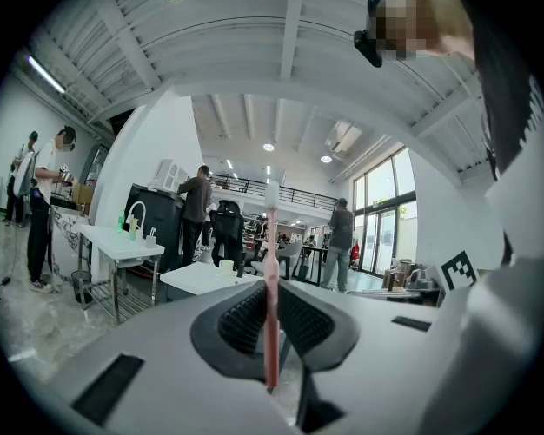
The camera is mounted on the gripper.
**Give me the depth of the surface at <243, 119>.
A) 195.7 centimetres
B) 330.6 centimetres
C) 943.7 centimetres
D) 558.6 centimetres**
D) 558.6 centimetres

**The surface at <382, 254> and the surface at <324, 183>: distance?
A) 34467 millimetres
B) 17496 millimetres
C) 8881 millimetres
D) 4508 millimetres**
D) 4508 millimetres

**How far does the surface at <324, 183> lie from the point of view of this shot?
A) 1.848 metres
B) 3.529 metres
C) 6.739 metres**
C) 6.739 metres

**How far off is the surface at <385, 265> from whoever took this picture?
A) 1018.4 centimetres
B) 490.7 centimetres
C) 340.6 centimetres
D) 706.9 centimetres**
C) 340.6 centimetres

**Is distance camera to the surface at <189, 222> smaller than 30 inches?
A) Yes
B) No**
B) No

